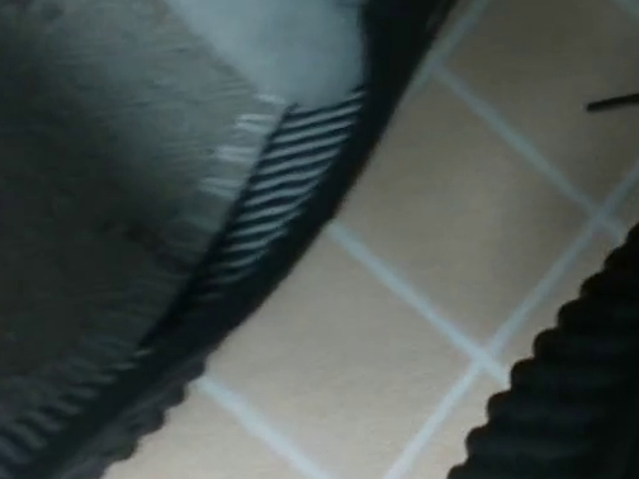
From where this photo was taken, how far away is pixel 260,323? 23.8 centimetres
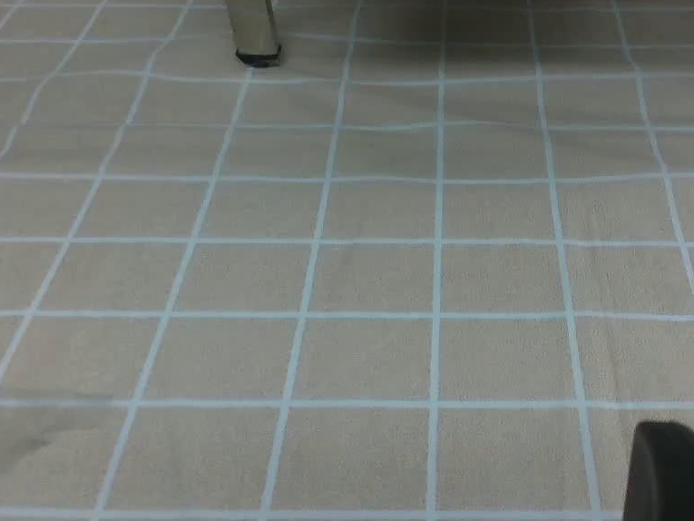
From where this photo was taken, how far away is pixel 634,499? 10.6 centimetres
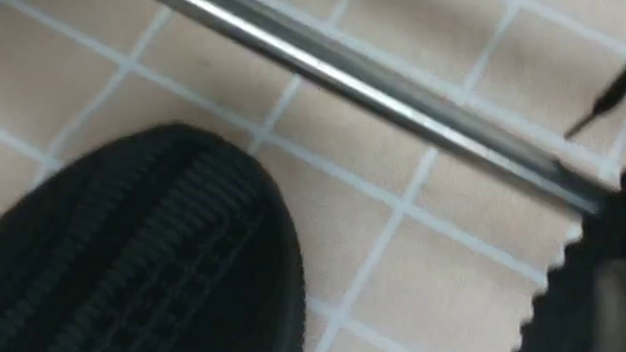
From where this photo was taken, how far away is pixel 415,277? 25.0 centimetres
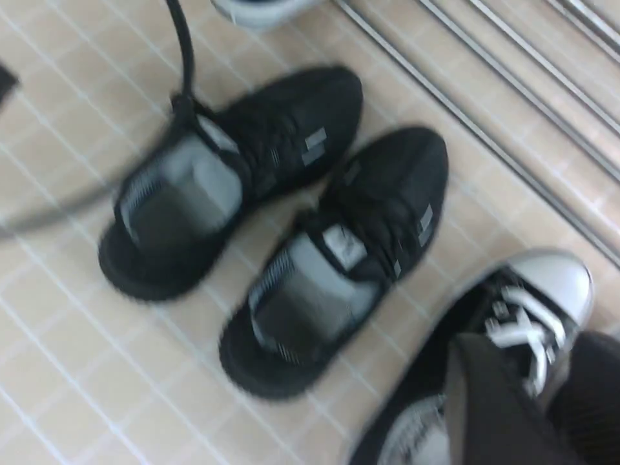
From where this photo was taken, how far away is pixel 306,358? 40.1 centimetres
